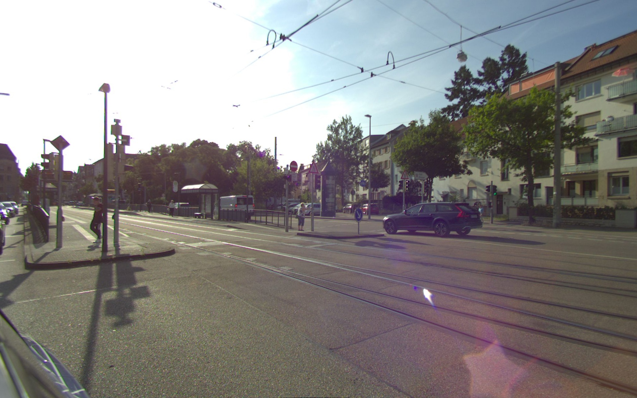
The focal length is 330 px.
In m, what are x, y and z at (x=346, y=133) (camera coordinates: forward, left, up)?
(59.11, -5.90, 11.18)

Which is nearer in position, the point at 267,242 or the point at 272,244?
the point at 272,244

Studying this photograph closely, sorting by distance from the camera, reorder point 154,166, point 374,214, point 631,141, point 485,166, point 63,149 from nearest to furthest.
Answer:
1. point 63,149
2. point 631,141
3. point 485,166
4. point 374,214
5. point 154,166

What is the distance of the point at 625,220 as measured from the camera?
2168cm

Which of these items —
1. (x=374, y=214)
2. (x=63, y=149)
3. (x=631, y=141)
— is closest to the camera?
(x=63, y=149)

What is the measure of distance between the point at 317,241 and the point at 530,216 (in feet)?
78.8

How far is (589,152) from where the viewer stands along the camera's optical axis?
29.8 meters

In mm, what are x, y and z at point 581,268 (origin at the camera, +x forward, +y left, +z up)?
(7413, -6002, -1538)

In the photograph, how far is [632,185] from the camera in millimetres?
24705

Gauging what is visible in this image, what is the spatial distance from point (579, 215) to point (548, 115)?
7.75m

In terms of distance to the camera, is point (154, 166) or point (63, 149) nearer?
point (63, 149)

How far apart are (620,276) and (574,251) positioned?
3482mm

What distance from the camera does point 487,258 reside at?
8.82 meters

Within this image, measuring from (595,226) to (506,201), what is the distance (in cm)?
1514

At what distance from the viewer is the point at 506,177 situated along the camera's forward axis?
37902 mm

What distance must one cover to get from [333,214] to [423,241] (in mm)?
19779

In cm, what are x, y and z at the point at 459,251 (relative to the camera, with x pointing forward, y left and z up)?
(1005, -442, -159)

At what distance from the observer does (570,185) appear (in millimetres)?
31268

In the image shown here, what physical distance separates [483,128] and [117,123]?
23958 millimetres

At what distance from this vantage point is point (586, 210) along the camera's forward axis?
80.2 feet

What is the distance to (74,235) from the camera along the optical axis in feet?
47.5

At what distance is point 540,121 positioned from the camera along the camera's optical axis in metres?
26.5

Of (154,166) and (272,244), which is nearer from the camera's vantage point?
(272,244)
